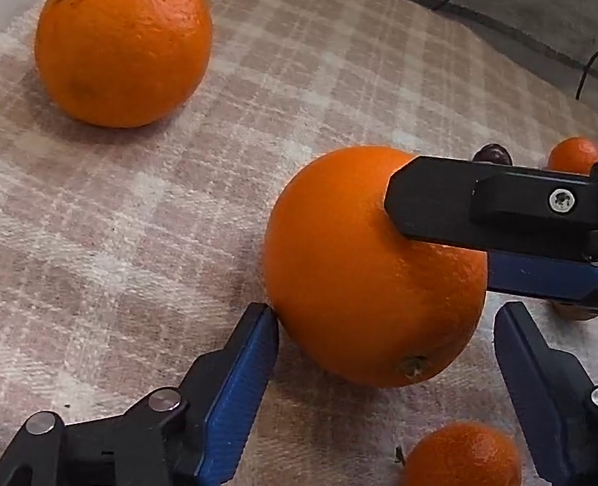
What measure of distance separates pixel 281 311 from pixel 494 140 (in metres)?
0.19

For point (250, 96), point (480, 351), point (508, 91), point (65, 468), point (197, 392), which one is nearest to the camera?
point (65, 468)

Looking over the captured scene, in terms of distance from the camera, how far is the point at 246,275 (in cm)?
14.9

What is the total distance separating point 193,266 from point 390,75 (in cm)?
16.7

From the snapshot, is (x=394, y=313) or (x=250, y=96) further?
(x=250, y=96)

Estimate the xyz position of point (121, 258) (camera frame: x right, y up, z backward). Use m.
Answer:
(-0.057, -0.006, -0.137)

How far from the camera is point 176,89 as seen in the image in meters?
0.15

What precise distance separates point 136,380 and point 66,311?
29mm

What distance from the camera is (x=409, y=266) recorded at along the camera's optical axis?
9.9cm

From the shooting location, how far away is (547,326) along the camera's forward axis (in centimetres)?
18.2

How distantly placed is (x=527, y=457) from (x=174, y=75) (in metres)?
0.19

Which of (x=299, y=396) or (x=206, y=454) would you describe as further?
(x=299, y=396)

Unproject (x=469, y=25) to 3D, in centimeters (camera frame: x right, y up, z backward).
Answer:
(14.0, 18.5, -32.9)

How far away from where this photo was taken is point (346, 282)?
10.3 centimetres

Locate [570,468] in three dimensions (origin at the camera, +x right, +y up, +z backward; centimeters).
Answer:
(4.3, -4.0, -5.9)

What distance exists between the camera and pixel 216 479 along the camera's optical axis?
7.2 centimetres

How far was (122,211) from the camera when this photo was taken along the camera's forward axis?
5.74 inches

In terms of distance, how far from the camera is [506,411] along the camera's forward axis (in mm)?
152

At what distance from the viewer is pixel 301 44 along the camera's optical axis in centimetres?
23.0

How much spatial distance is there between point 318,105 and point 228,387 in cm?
15.4

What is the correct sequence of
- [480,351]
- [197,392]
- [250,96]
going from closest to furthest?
1. [197,392]
2. [480,351]
3. [250,96]

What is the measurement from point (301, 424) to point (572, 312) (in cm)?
14.0

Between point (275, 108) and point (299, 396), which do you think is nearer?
point (299, 396)
